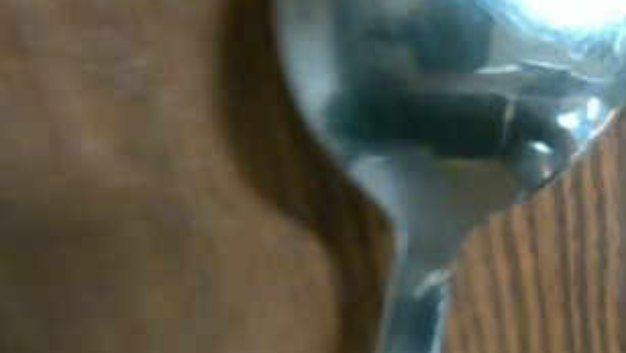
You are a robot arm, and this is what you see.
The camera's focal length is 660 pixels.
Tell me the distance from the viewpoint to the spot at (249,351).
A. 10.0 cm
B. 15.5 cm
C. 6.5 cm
A.
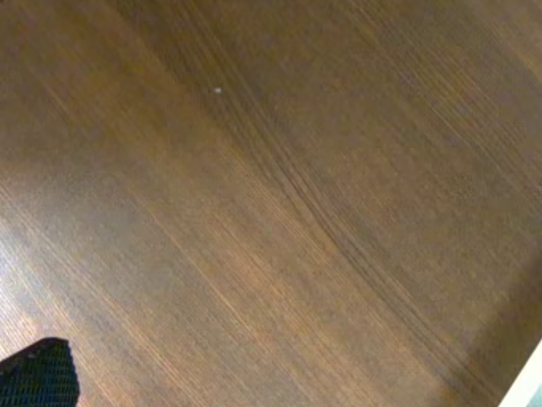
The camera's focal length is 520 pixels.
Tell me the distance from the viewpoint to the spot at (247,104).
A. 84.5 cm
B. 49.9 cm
B.
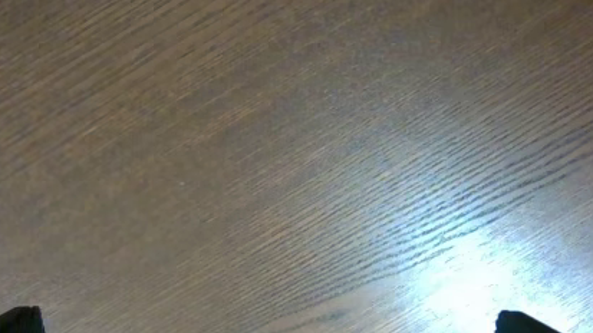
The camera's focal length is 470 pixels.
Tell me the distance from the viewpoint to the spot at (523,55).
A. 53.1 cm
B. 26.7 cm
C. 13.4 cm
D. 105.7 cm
B.
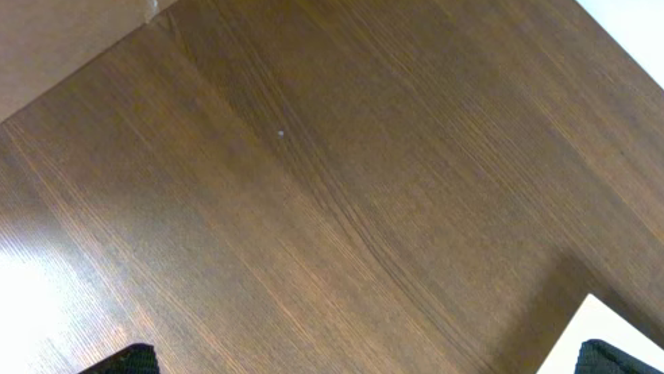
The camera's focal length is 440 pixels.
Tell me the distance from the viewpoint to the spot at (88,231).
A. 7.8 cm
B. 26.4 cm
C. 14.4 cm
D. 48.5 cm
D.
